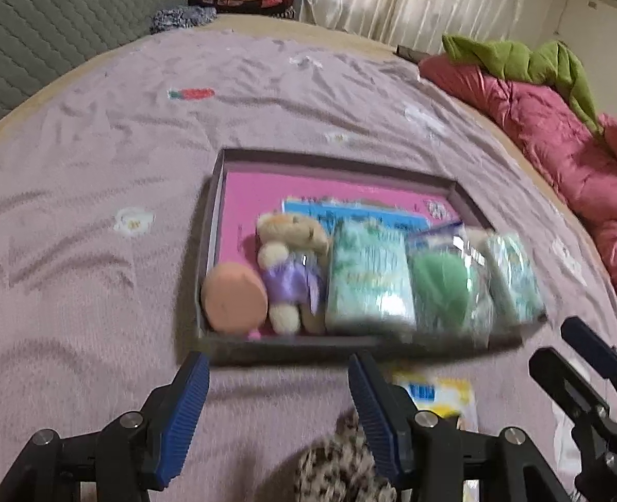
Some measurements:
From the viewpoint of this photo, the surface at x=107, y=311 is 19 cm away.
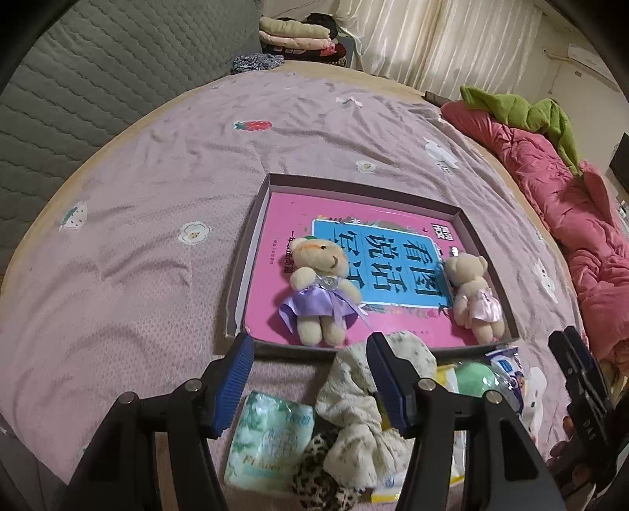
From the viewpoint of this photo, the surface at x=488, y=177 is 47 cm away.
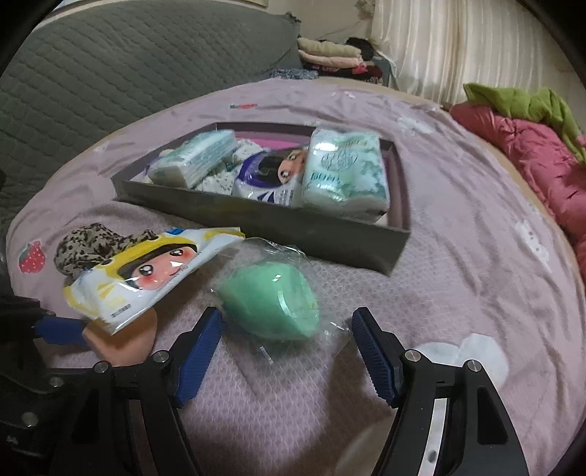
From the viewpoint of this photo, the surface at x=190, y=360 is 8 cm away.
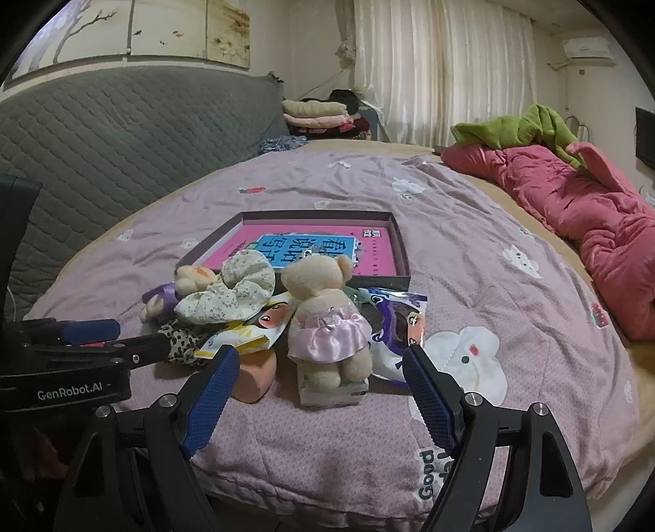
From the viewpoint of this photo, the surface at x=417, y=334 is 21 cm away.
